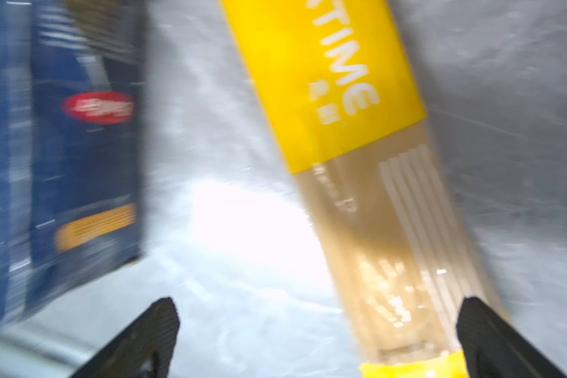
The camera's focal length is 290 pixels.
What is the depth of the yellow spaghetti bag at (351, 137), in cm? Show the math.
Physical span: about 7.3 cm
Edges: (287, 163), (423, 109)
Span in the image = sqrt((423 - 287)^2 + (163 - 109)^2) = 146 px
Distance = focal length * physical span / span in the image = 290 * 7.3 / 146 = 14.5 cm
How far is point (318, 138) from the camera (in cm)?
14.9
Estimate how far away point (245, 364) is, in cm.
20.0
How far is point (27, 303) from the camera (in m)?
0.131
